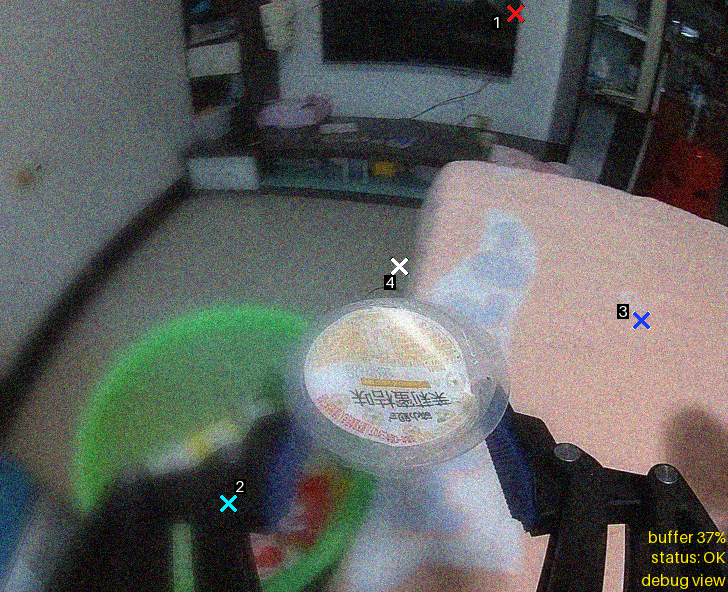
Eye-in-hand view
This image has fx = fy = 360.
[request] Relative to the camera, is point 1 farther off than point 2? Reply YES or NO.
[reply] YES
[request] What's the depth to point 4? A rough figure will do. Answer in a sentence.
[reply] The z-distance from the camera to point 4 is 137 centimetres.
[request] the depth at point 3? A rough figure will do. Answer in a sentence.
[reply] Point 3 is at a depth of 26 centimetres.
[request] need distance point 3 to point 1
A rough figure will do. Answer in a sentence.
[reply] Taking depth into account, point 3 and point 1 are 185 centimetres apart.
